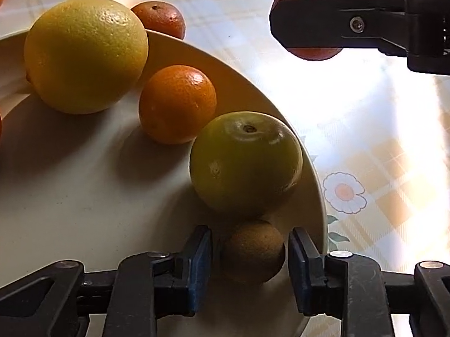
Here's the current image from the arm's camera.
Q: Which way across the photo must the small orange at (176,106) be dragged so that it reaches the green fruit at (244,156)? Answer right or left.
A: Right.
Q: Toward which side of the frame must the cream plate at (83,189) be moved to get to the small orange at (176,106)? Say left or right.
A: Right.
Q: To place the small orange at (176,106) at the cream plate at (83,189), would a person move it down or up in the picture?
A: Down.
Q: Does the small orange at (176,106) span more than 7.5 cm in width? Answer yes or no.
A: No.
